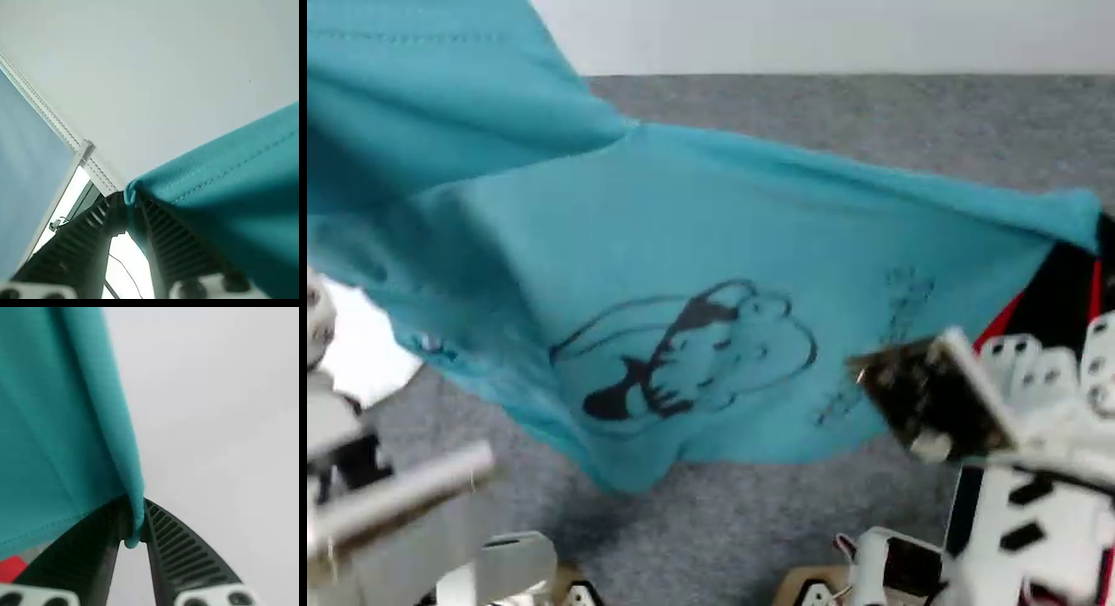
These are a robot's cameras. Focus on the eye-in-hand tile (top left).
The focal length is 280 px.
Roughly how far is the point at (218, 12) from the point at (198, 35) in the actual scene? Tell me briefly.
Roughly 4.1 cm in a straight line.

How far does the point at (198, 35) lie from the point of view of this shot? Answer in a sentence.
It's 41.1 cm away.

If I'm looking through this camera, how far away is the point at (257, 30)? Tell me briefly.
Roughly 37.6 cm.

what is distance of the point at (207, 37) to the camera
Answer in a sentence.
That's 40.4 cm.

